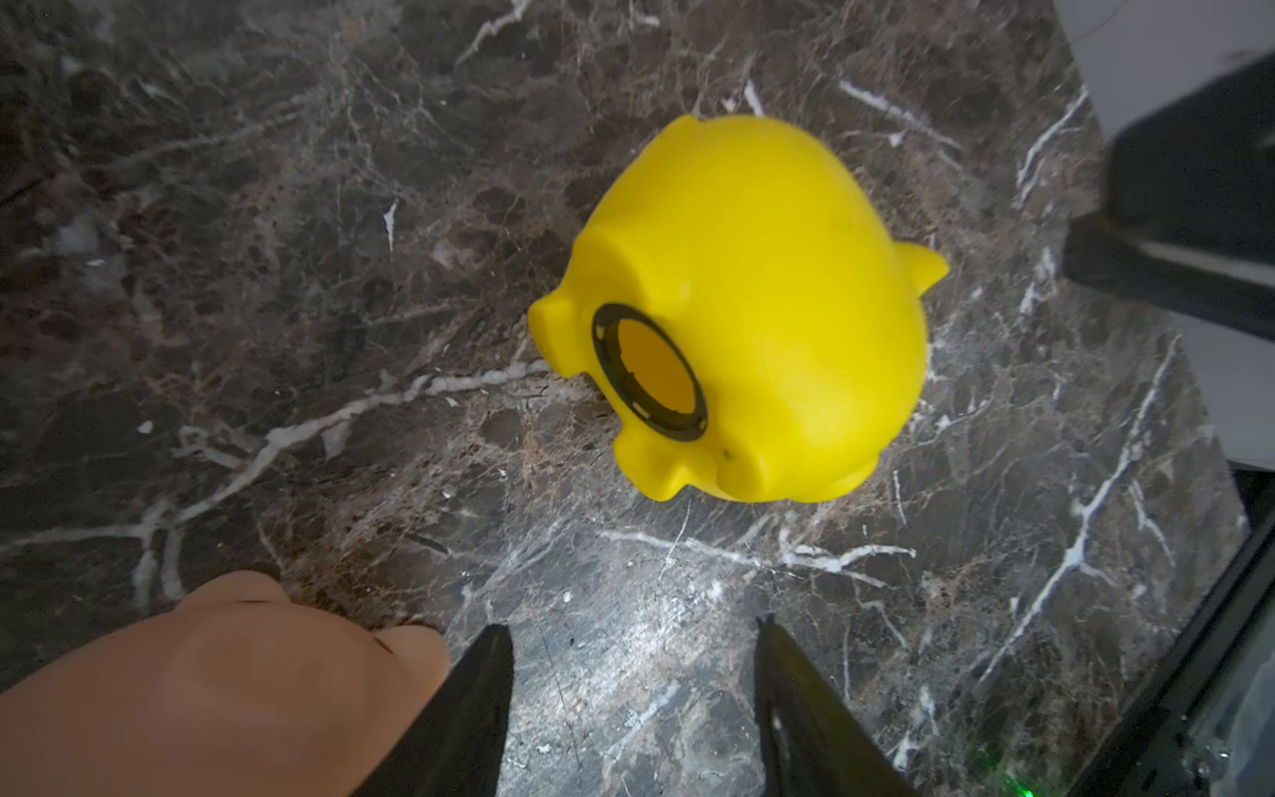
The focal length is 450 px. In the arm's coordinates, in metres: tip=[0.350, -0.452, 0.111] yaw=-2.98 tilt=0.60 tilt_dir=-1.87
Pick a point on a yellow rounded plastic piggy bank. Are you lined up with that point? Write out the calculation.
Yellow rounded plastic piggy bank: at (732, 308)
Going straight down, the gripper lands at: (563, 542)
Error right in the picture: about 0.023 m
Error up in the picture: about 0.070 m
Picture right, in the arm's axes = (cos(yaw), sin(yaw)) = (cos(-2.98), sin(-2.98)) = (-0.987, -0.161)
Picture up, in the arm's axes = (-sin(yaw), cos(yaw)) = (0.161, -0.987)
Move = error right * picture right + error up * picture up = 0.023 * (-0.987, -0.161) + 0.070 * (0.161, -0.987) = (-0.011, -0.073) m
New position = tip + move = (0.350, -0.452) + (-0.011, -0.073) = (0.339, -0.525) m
Length of the move = sqrt((-0.011)^2 + (-0.073)^2) = 0.074 m
Lined up (within 0.02 m)? 0.074 >= 0.02, so no
